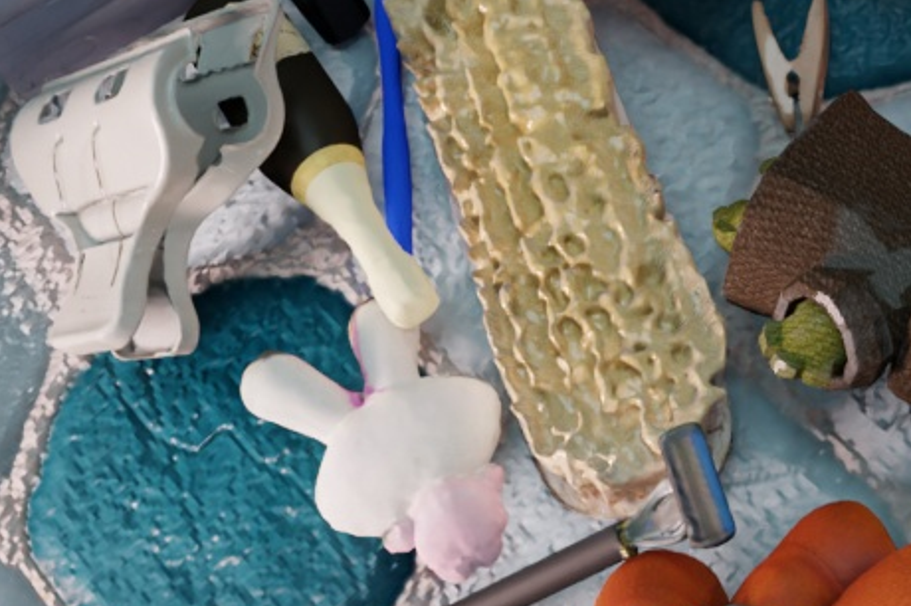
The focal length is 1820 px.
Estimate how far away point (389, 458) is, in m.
0.651
